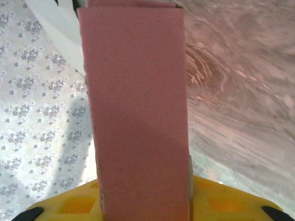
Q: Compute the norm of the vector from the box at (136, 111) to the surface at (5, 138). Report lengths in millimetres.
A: 730 millimetres
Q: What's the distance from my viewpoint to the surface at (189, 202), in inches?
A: 2.7 inches
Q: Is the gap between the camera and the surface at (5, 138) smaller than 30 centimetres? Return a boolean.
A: false
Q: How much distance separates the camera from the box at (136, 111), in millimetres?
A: 58 millimetres
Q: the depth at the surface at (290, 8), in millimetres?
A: 83 millimetres
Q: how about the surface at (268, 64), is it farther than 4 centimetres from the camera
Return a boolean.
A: true
